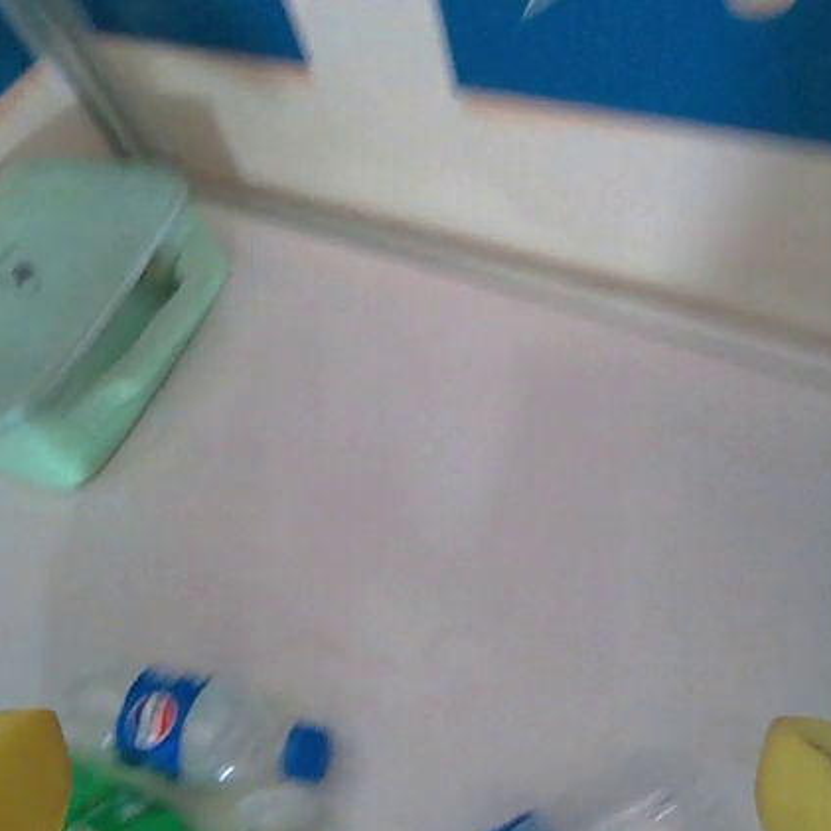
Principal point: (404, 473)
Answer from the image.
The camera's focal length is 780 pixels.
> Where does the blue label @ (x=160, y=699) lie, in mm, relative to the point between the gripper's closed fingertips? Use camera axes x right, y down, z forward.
(-135, 90, 329)
